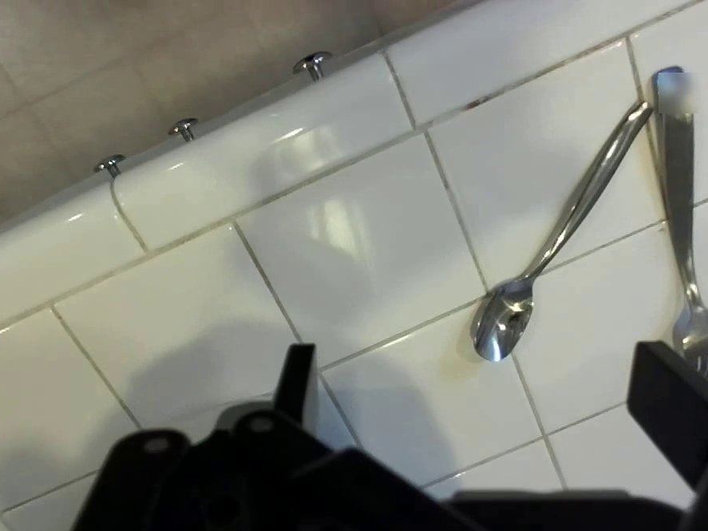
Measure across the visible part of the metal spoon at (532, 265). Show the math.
Real size ≈ 14.3 cm
Edge pixels: (481, 355), (609, 135)
Size in pixels = √((609 − 481)² + (355 − 135)²) = 255 px
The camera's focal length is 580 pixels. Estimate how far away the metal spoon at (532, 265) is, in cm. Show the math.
Distance = focal length × real size ÷ size in pixels = 580 × 14.3 ÷ 255 = 32.5 cm
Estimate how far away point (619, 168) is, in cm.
32.5
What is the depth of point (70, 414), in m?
0.352
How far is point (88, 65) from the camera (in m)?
1.174
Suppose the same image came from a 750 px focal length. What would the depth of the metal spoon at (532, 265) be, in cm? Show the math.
Distance = focal length × real size ÷ size in pixels = 750 × 14.3 ÷ 255 = 42.1 cm
